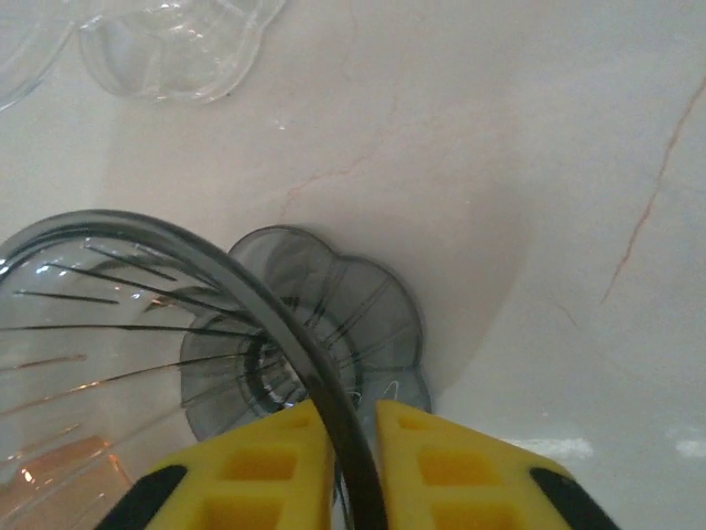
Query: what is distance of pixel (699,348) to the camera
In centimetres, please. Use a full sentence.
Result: In this image, the depth of pixel (699,348) is roughly 11.6 centimetres.
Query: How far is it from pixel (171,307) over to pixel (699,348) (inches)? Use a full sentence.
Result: The Euclidean distance from pixel (171,307) to pixel (699,348) measures 5.8 inches.
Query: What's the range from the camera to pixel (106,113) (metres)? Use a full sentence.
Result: The z-distance from the camera to pixel (106,113) is 0.176 metres.
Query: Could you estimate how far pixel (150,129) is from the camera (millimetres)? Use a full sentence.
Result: The z-distance from the camera to pixel (150,129) is 169 millimetres.
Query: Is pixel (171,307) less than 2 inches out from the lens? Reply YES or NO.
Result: NO.
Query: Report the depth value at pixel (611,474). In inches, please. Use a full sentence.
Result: Seen from the camera, pixel (611,474) lies at a depth of 5.0 inches.
